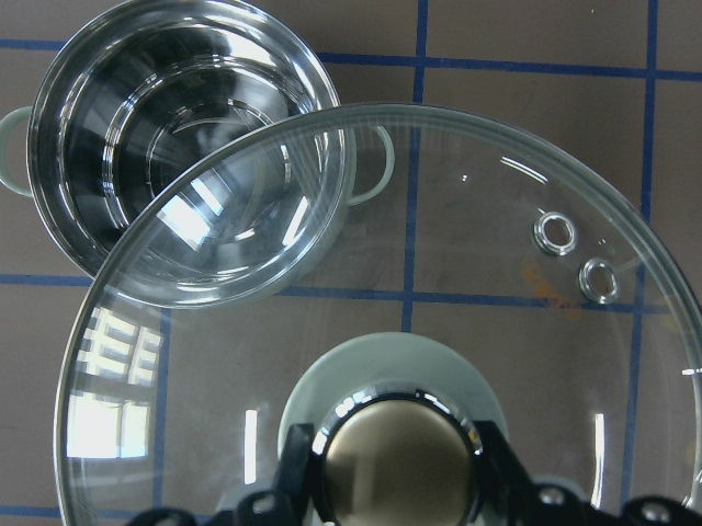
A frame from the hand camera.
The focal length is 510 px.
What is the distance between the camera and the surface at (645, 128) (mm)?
509

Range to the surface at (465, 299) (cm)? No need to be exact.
47

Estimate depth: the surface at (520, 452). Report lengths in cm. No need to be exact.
47

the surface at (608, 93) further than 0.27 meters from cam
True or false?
true

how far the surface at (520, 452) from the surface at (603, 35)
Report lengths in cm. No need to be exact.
42

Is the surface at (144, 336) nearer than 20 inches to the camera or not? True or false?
true

